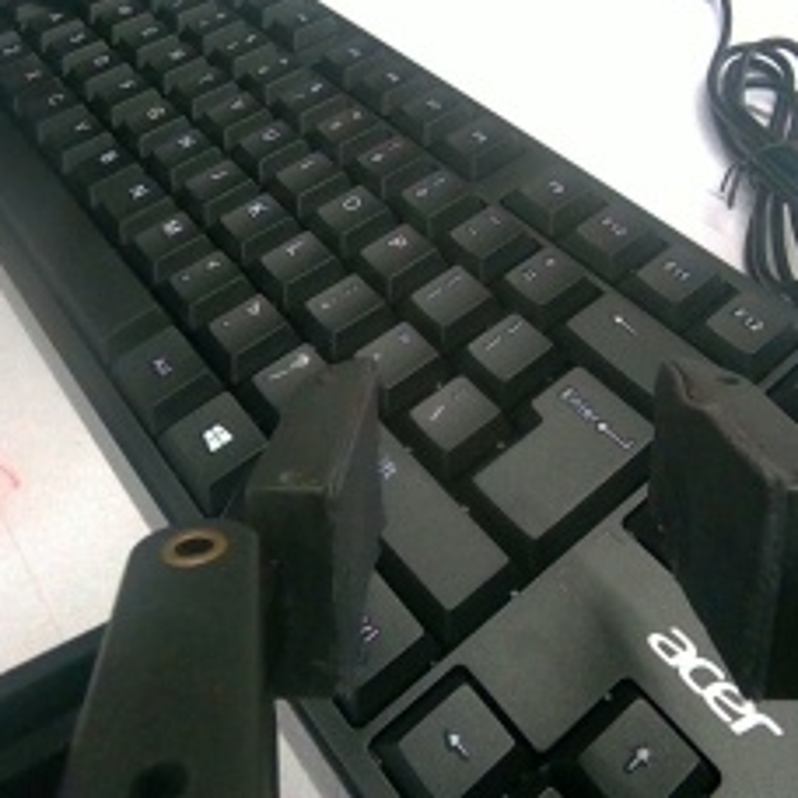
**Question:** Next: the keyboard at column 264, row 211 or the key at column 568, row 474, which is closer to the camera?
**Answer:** key

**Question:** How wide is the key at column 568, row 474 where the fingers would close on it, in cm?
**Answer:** 2.0

